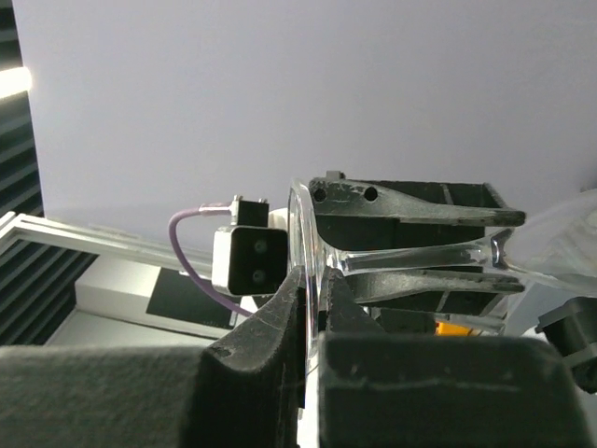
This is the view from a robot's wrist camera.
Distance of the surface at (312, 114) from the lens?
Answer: 23.1 inches
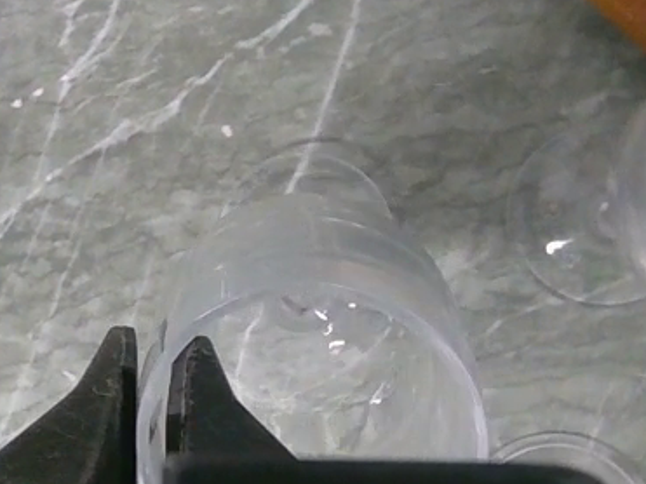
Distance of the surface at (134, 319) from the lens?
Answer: 12.1 inches
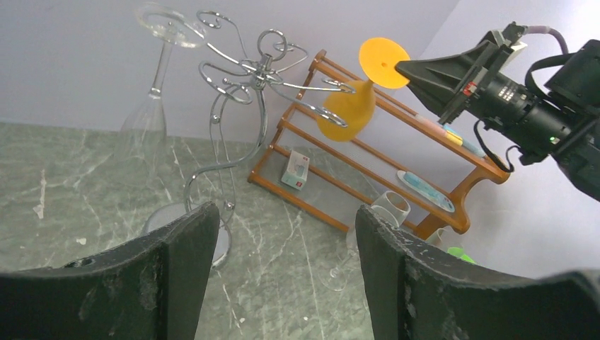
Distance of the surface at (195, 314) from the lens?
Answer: 4.6 inches
